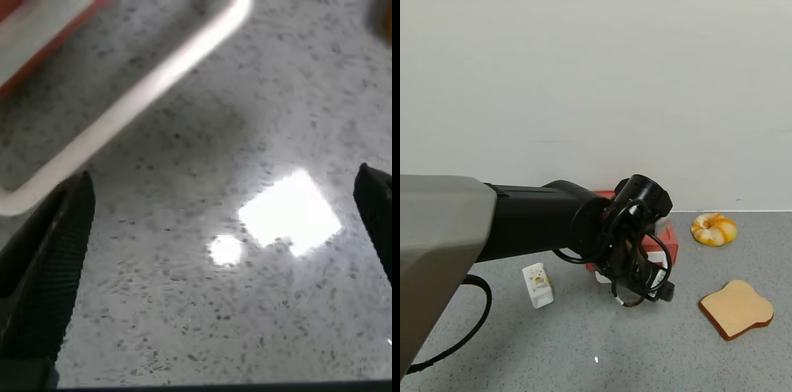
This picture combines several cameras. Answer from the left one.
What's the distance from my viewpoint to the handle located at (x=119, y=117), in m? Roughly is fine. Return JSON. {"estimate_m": 0.15}
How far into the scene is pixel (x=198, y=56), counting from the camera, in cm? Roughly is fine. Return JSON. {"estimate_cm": 14}
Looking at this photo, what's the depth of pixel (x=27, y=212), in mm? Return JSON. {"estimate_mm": 196}
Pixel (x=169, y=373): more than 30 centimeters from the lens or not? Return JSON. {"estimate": false}
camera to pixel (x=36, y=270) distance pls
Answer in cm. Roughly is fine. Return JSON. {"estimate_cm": 8}
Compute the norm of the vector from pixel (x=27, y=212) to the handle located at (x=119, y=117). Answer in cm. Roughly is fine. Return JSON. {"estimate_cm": 9}
